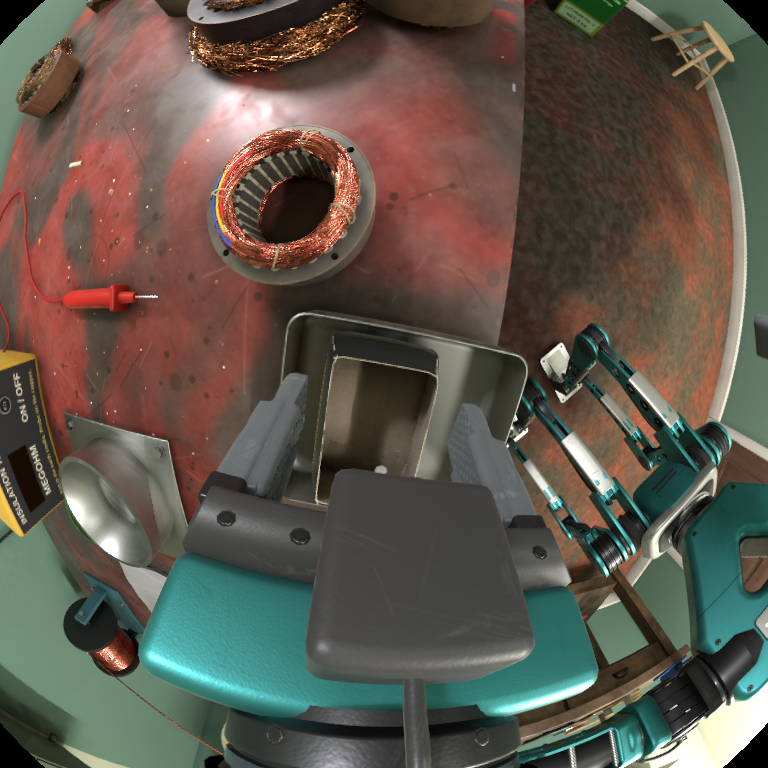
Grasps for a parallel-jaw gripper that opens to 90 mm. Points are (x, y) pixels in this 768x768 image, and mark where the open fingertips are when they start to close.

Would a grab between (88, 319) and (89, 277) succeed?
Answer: Yes

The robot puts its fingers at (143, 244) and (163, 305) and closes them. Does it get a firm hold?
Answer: No

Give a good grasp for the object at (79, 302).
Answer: [[108, 319], [110, 275]]

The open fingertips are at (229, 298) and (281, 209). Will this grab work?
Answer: Yes

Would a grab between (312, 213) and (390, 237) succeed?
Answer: Yes

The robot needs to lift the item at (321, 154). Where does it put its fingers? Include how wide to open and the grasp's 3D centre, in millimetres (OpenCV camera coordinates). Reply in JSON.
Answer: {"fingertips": [[240, 299], [300, 223]], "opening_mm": 59, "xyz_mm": [-69, -73, 166]}

